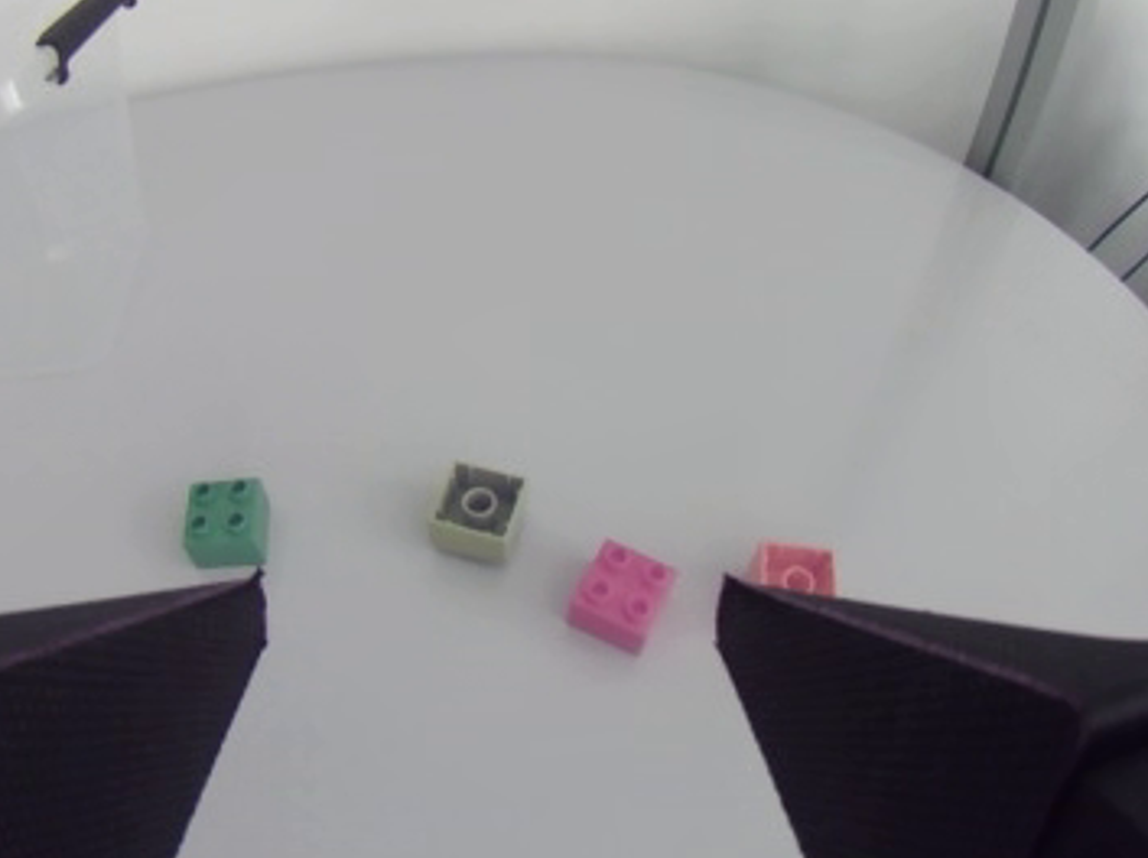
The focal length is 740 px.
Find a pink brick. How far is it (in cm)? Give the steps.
Pixel: (619, 593)
Edge pixels: (599, 639), (639, 554)
Size in the image = sqrt((639 - 599)^2 + (639 - 554)^2) = 94 px
Physical size: about 3.5 cm
Depth = focal length * physical size / size in the image = 740 * 3.5 / 94 = 27.6 cm
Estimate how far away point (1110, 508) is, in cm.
30.1
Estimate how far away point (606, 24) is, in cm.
65.2
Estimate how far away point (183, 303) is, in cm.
40.2
